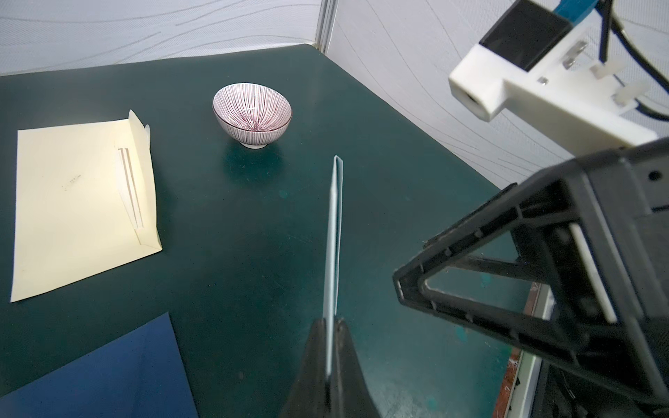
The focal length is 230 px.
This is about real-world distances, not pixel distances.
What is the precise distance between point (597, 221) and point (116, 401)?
0.302 m

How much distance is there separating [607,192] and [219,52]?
2.110 feet

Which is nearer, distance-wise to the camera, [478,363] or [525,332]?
[525,332]

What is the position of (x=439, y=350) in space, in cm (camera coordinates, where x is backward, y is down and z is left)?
(-26.6, 15.9, -12.3)

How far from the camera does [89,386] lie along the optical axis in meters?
0.182

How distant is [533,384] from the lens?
0.269 meters

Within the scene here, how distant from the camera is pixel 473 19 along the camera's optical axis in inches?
17.49

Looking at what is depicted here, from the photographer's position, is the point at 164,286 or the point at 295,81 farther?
the point at 295,81

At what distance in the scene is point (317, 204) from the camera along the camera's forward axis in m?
0.342

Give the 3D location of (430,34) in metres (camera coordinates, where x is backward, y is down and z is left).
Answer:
(-0.504, -0.336, -0.215)

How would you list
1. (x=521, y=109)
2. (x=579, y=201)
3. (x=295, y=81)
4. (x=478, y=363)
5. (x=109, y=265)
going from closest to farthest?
(x=579, y=201), (x=521, y=109), (x=109, y=265), (x=478, y=363), (x=295, y=81)

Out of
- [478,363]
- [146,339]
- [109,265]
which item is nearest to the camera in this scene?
[146,339]

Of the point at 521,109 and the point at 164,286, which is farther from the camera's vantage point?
the point at 164,286

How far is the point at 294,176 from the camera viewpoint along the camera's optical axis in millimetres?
363

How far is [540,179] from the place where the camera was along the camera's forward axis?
7.8 centimetres

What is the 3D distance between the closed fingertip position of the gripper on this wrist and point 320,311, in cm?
17.5

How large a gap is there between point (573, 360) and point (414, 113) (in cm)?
59.3

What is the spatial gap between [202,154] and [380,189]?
278 mm

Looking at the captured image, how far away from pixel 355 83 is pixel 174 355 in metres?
0.604

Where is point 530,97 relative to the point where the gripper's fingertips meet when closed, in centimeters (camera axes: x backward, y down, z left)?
(-1.2, -9.5, -9.2)

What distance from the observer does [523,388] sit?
0.264 m

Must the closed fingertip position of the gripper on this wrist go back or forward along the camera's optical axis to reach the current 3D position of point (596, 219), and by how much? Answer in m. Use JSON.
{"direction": "back", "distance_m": 0.027}

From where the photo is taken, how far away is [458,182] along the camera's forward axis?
1.520ft

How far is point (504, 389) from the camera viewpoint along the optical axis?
0.261 metres

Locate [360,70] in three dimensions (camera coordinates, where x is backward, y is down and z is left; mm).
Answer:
(-658, -344, -83)

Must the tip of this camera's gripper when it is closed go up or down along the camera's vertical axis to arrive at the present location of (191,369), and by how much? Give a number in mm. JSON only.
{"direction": "down", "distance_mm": 86}

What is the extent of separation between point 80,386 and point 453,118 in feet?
2.196
